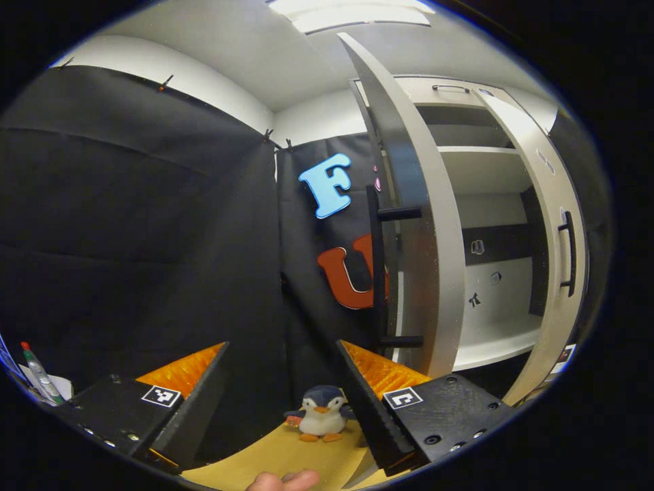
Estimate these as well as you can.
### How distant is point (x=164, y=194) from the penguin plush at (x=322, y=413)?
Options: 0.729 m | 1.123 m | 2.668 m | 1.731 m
0.729 m

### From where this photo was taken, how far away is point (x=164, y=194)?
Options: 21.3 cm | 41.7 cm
41.7 cm

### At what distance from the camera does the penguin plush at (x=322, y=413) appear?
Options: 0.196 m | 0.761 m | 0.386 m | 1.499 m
0.386 m

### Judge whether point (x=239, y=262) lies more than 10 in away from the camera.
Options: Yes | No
Yes

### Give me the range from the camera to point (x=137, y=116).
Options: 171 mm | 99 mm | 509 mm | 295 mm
295 mm

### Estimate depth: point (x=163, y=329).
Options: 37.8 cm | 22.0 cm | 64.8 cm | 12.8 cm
37.8 cm

